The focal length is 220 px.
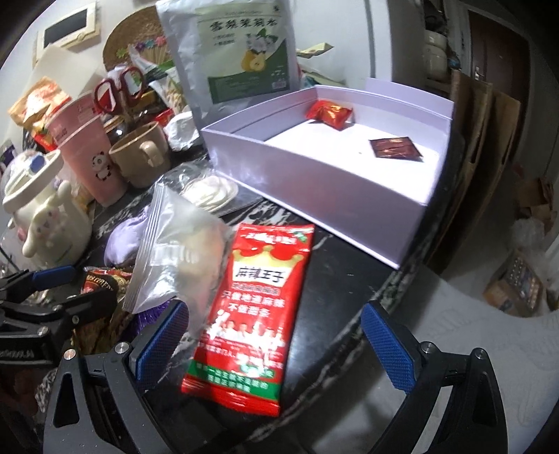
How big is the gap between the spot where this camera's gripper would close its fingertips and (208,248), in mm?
54

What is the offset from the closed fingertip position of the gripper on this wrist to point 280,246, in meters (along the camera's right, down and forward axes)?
(0.003, -0.031, 0.023)

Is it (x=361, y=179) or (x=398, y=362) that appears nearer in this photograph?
(x=398, y=362)

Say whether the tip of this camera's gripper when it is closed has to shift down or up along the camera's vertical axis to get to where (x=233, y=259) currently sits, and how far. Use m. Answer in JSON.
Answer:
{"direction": "up", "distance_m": 0.022}

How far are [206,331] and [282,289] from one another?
0.175 ft

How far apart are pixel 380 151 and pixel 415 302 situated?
1.027 ft

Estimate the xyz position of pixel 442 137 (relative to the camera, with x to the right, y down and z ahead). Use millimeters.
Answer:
(222, -134, 198)

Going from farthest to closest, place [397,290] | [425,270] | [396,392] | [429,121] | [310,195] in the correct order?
[425,270], [396,392], [429,121], [310,195], [397,290]

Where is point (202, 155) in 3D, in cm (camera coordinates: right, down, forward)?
(-11.1, -12.6, 29.6)

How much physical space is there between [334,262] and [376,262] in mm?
31

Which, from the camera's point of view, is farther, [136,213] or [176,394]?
[136,213]

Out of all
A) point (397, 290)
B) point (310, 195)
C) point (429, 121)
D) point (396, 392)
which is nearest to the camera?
point (397, 290)

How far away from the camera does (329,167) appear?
0.404 ft

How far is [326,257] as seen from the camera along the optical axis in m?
0.150

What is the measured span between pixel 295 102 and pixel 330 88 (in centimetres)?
6.7

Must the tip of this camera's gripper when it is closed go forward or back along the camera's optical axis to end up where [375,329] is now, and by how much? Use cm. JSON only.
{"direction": "back", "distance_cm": 4.0}

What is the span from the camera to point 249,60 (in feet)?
0.738

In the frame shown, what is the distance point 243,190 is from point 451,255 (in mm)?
821

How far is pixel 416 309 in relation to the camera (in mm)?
346

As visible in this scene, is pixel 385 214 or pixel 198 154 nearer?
pixel 385 214

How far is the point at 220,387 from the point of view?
0.096m

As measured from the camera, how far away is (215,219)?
151mm

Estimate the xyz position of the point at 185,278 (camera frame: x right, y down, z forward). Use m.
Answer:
(-0.052, 0.023, 0.115)

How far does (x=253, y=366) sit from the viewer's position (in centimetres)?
10.0

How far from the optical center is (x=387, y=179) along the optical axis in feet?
0.627

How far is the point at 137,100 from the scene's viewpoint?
0.220 metres

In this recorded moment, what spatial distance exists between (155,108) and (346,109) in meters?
0.321
